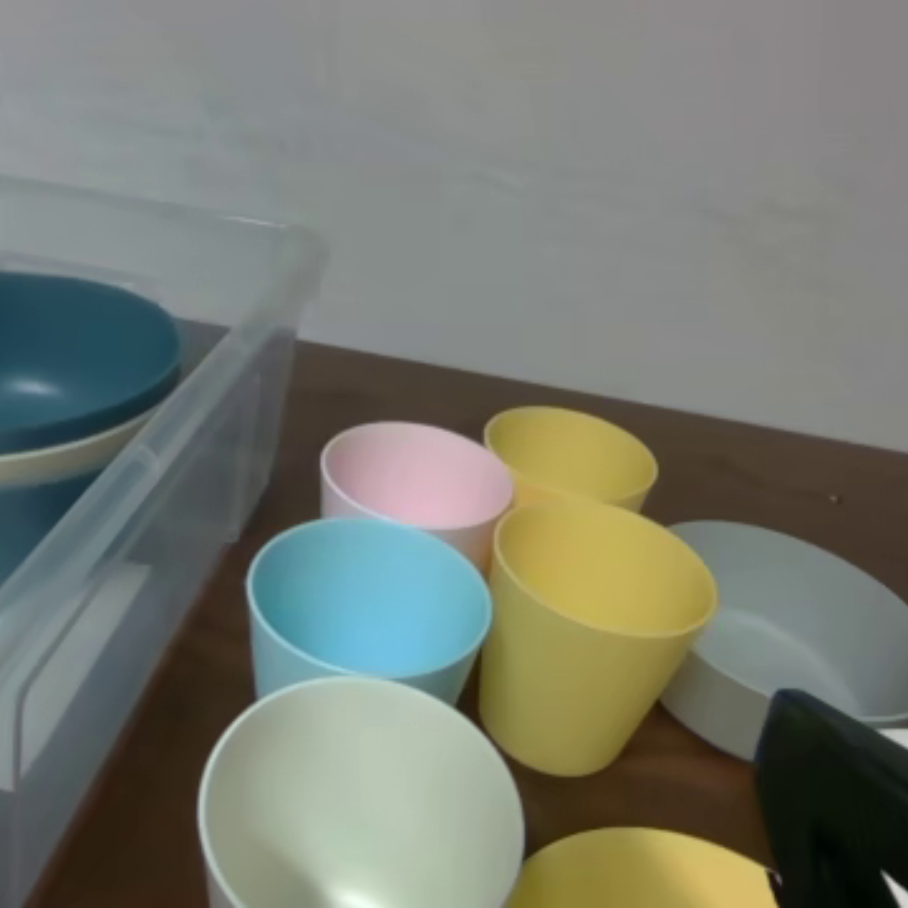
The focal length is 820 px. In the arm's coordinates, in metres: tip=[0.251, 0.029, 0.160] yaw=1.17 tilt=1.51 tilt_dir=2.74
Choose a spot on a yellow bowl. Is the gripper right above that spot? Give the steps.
Yellow bowl: pixel (604, 868)
Spot straight below the gripper: below the picture
Error right in the picture ≈ 0.080 m
Error up in the picture ≈ 0.080 m
Picture right, in the arm's axes = (cos(yaw), sin(yaw)) = (cos(1.17), sin(1.17)) = (0.390, 0.921)
Picture up, in the arm's axes = (-sin(yaw), cos(yaw)) = (-0.921, 0.390)
Move = error right * picture right + error up * picture up = 0.080 * (0.390, 0.921) + 0.080 * (-0.921, 0.390) = (-0.042, 0.105) m
Goal = tip + move = (0.251, 0.029) + (-0.042, 0.105) = (0.209, 0.134) m
Length of the move = sqrt((-0.042)^2 + 0.105^2) = 0.113 m
Lined up (within 0.02 m)? 0.113 >= 0.02, so no
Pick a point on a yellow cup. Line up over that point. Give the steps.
Yellow cup: pixel (599, 578)
Spot straight below the gripper: below the picture
Error right in the picture ≈ 0.105 m
Error up in the picture ≈ 0.194 m
Picture right, in the arm's axes = (cos(yaw), sin(yaw)) = (cos(1.17), sin(1.17)) = (0.390, 0.921)
Picture up, in the arm's axes = (-sin(yaw), cos(yaw)) = (-0.921, 0.390)
Move = error right * picture right + error up * picture up = 0.105 * (0.390, 0.921) + 0.194 * (-0.921, 0.390) = (-0.138, 0.172) m
Goal = tip + move = (0.251, 0.029) + (-0.138, 0.172) = (0.113, 0.201) m
Length of the move = sqrt((-0.138)^2 + 0.172^2) = 0.221 m
Lined up to begin with (within 0.02 m)? 0.221 >= 0.02, so no
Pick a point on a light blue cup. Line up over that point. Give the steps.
Light blue cup: pixel (369, 596)
Spot straight below the gripper: below the picture
Error right in the picture ≈ 0.013 m
Error up in the picture ≈ 0.169 m
Picture right, in the arm's axes = (cos(yaw), sin(yaw)) = (cos(1.17), sin(1.17)) = (0.390, 0.921)
Picture up, in the arm's axes = (-sin(yaw), cos(yaw)) = (-0.921, 0.390)
Move = error right * picture right + error up * picture up = 0.013 * (0.390, 0.921) + 0.169 * (-0.921, 0.390) = (-0.151, 0.078) m
Goal = tip + move = (0.251, 0.029) + (-0.151, 0.078) = (0.100, 0.107) m
Length of the move = sqrt((-0.151)^2 + 0.078^2) = 0.170 m
Lined up to begin with (within 0.02 m)? 0.170 >= 0.02, so no
